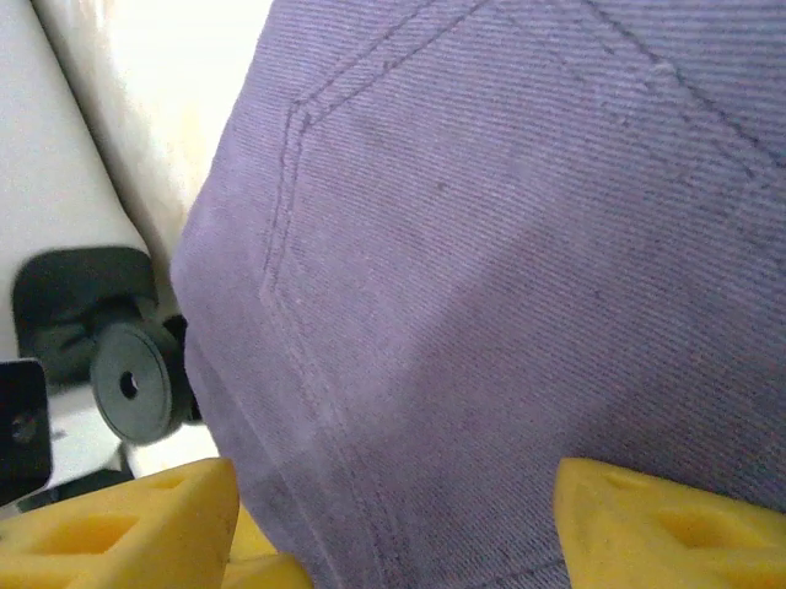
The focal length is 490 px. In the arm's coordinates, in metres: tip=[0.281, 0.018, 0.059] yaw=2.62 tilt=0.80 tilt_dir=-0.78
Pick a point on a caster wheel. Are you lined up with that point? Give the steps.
Caster wheel: at (138, 373)
Spot straight below the gripper: (470, 435)
Offset right in the picture ~ -0.160 m
Offset up in the picture ~ -0.027 m (measured parallel to the ground, though from here the point appears above the landing spot)
Picture right, in the arm's axes = (cos(yaw), sin(yaw)) = (cos(2.62), sin(2.62)) = (-0.867, 0.498)
Picture up, in the arm's axes = (-sin(yaw), cos(yaw)) = (-0.498, -0.867)
Move = offset right * picture right + offset up * picture up = -0.160 * (-0.867, 0.498) + (-0.027) * (-0.498, -0.867) = (0.152, -0.056) m
New position = tip + move = (0.281, 0.018) + (0.152, -0.056) = (0.433, -0.038) m
Distance to move = sqrt(0.152**2 + (-0.056)**2) = 0.162 m
Lined up (within 0.02 m)? 0.162 >= 0.02, so no
